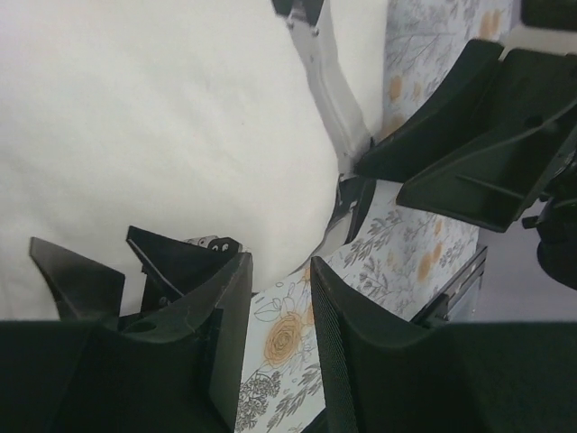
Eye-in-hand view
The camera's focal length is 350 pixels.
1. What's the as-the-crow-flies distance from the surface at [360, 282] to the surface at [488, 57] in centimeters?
20.3
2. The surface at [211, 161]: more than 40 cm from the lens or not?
No
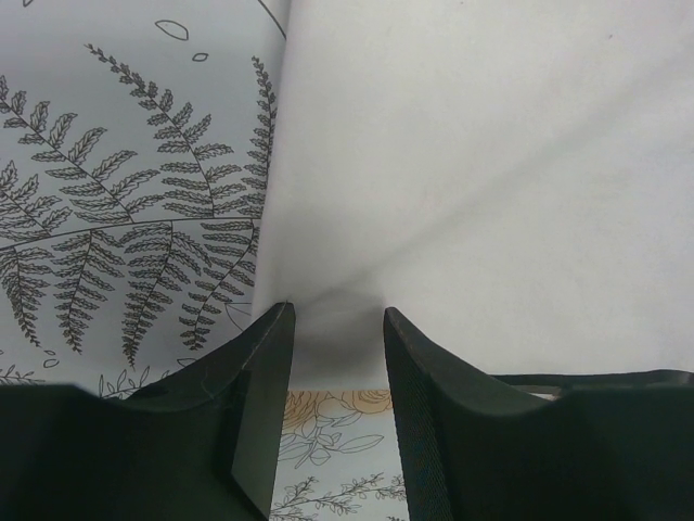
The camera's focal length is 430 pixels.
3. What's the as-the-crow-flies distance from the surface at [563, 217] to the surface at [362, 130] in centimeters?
7.9
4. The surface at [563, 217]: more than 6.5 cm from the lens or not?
Yes
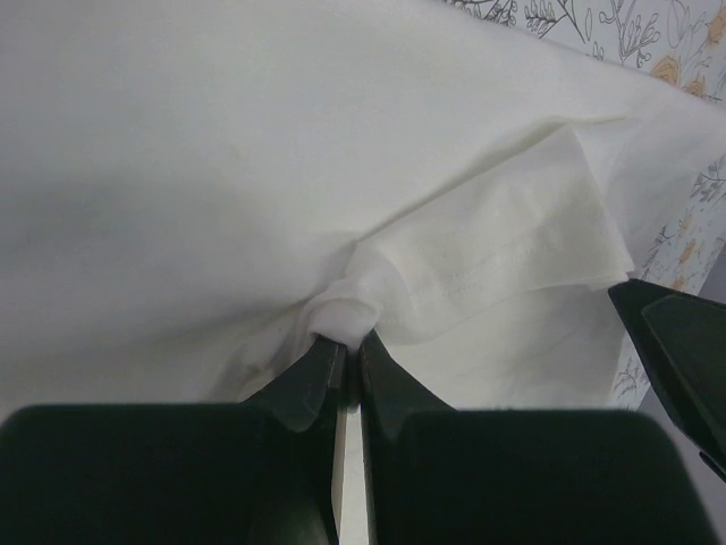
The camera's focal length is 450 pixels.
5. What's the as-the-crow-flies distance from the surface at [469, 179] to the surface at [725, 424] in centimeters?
12.4
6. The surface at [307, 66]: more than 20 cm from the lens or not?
No
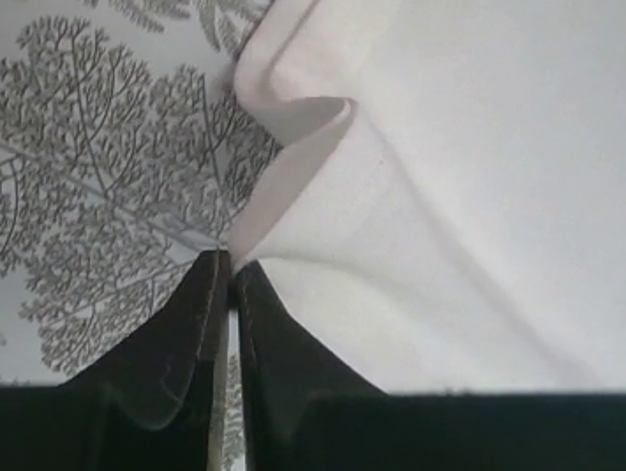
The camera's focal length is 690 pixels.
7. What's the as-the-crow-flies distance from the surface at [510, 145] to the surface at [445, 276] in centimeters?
4.5
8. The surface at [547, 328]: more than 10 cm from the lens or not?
Yes
